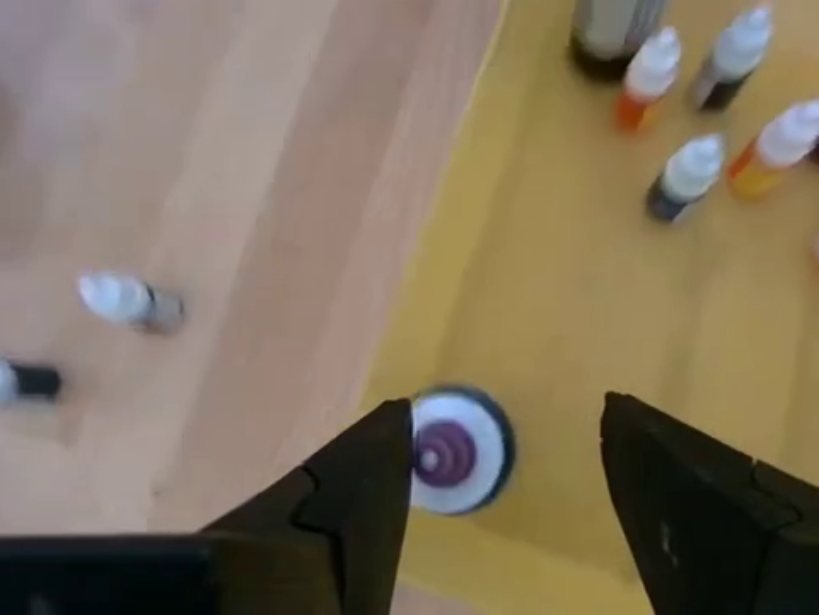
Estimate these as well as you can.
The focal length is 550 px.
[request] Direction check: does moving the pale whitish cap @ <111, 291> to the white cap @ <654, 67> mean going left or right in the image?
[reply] right
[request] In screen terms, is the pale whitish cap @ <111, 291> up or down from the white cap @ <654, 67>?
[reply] down
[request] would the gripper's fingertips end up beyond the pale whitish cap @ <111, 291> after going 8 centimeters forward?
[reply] no
